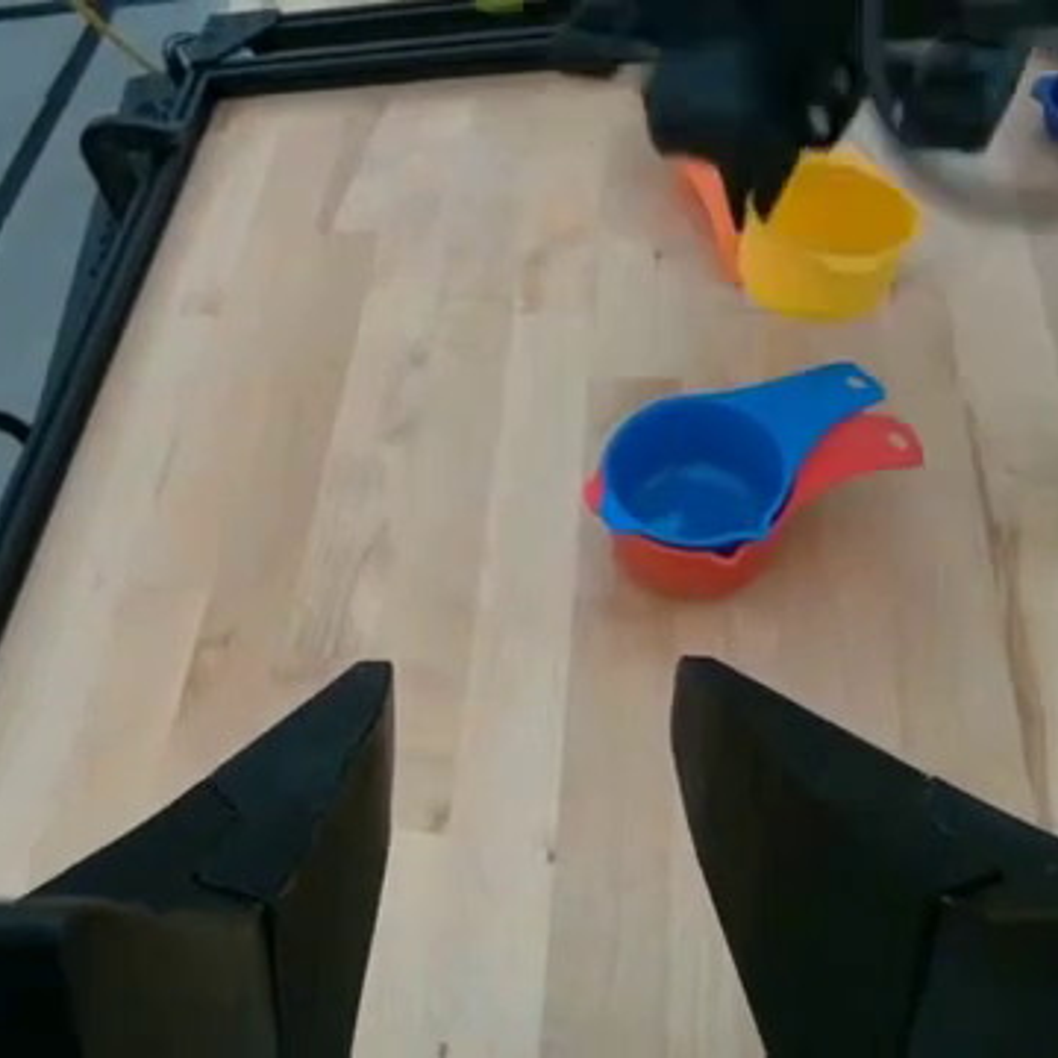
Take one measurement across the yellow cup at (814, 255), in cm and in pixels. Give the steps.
Actual size ≈ 8.4 cm
Edges: (786, 314), (863, 159)
Size in pixels = sqrt((863 - 786)^2 + (314 - 159)^2) = 173 px
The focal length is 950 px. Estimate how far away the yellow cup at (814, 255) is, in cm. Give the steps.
Depth = focal length * actual size / size in pixels = 950 * 8.4 / 173 = 46.1 cm
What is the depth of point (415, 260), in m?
0.599
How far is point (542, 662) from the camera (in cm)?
44.2
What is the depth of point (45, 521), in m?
0.542
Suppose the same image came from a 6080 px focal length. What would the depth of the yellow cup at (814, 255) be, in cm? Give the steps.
Depth = focal length * actual size / size in pixels = 6080 * 8.4 / 173 = 295.2 cm
